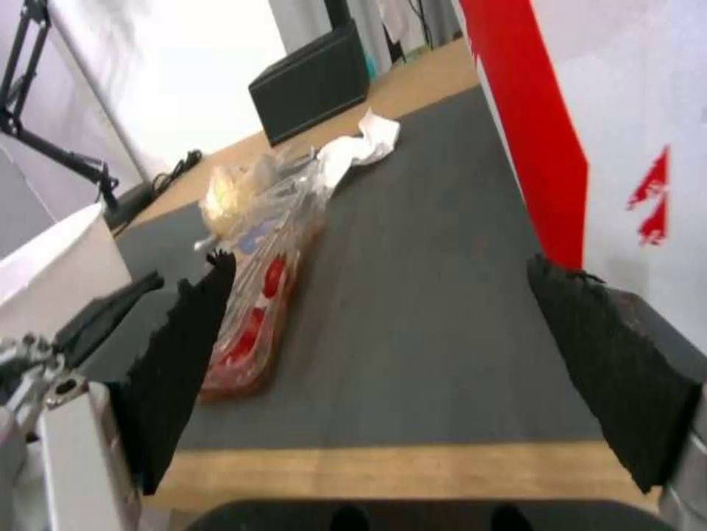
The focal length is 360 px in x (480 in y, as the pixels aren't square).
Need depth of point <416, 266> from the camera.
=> ~0.295 m.
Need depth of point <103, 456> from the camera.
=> ~0.062 m.
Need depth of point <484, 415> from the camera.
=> ~0.190 m.
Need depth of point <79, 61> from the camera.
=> ~0.930 m.
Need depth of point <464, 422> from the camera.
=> ~0.193 m.
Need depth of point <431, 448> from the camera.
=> ~0.191 m.
